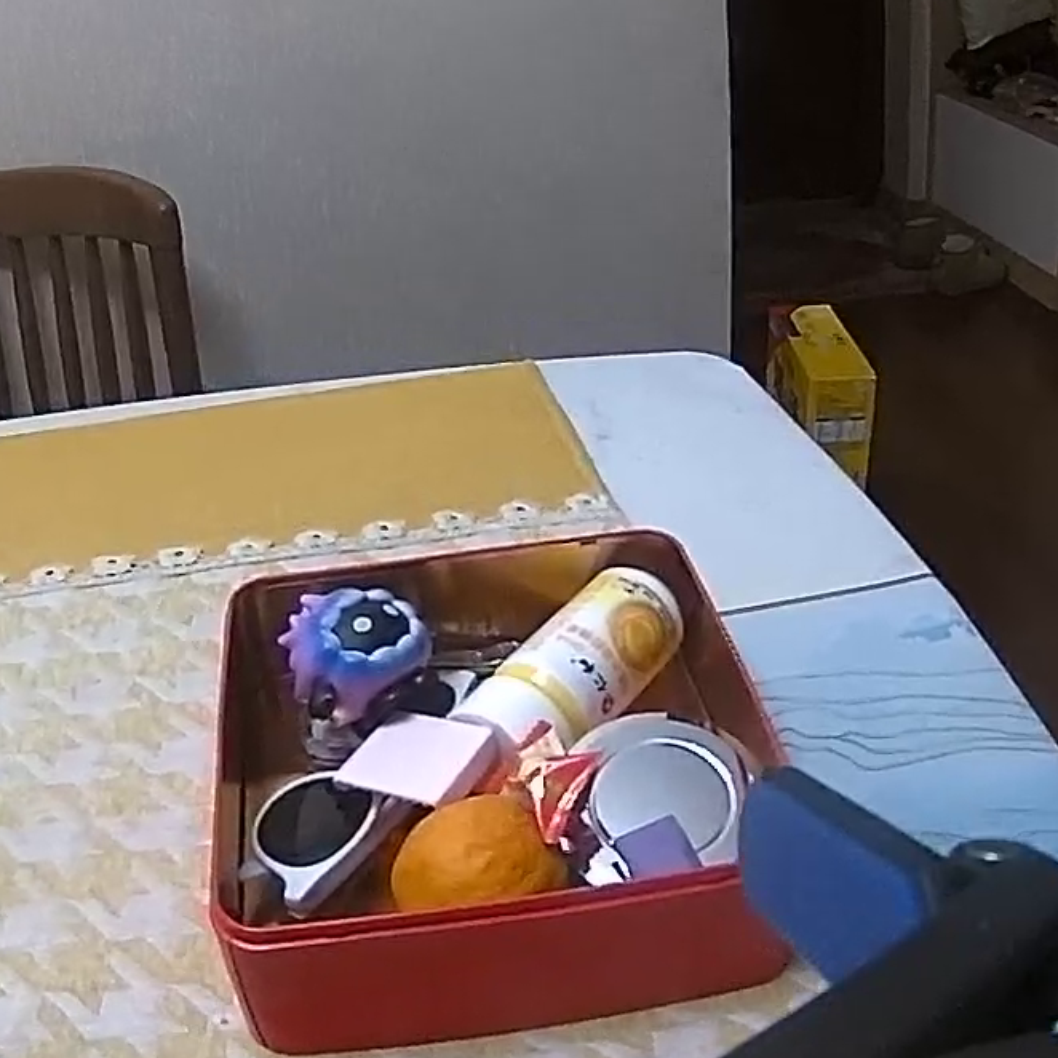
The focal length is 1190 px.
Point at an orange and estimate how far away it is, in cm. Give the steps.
Location: (467, 854)
Edges: (393, 863), (542, 839)
Apparent size = sqrt((542 - 393)**2 + (863 - 839)**2) = 151 px
Real size ~ 4.5 cm
Depth = focal length * real size / apparent size = 1190 * 4.5 / 151 = 35.5 cm
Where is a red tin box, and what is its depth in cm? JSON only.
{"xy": [344, 983], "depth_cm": 32.4}
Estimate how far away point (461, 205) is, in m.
1.385
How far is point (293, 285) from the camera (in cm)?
141.3
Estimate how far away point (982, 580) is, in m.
1.652
